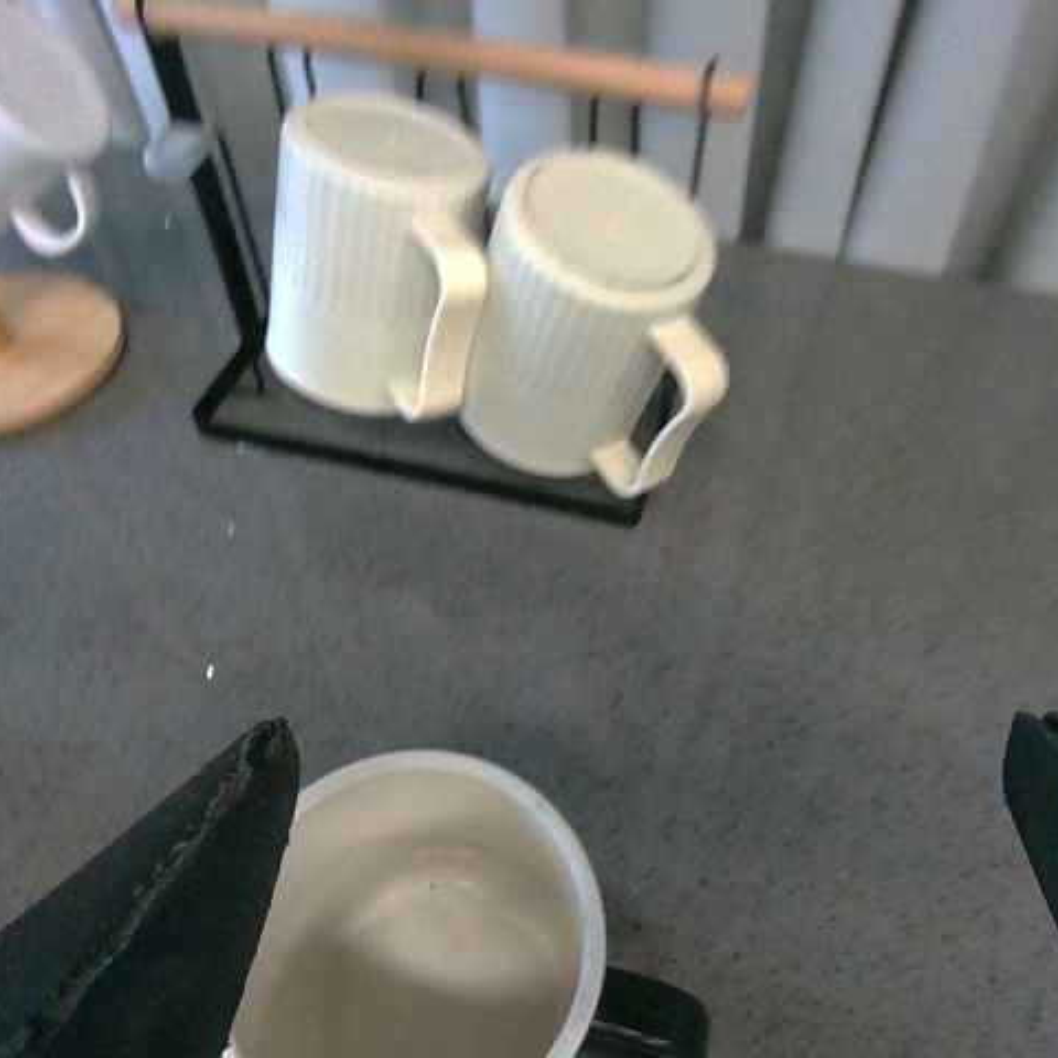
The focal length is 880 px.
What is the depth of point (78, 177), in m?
0.374
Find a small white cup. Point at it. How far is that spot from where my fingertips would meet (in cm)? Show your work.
Where the fingertips would meet: pixel (623, 736), depth ~ 10.0 cm
Small white cup: pixel (600, 247), depth ~ 28.8 cm
Forward = object depth - fingertip depth = 28.8 - 10.0 = 18.8 cm
Right of the fingertips ~ 0.7 cm
Down from the fingertips ~ -11.8 cm
Straight-line distance = sqrt(forward**2 + right**2 + down**2) = sqrt(18.8**2 + 0.7**2 + (-11.8)**2) = 22.2 cm
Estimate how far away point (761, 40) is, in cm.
47.4
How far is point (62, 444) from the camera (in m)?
0.436
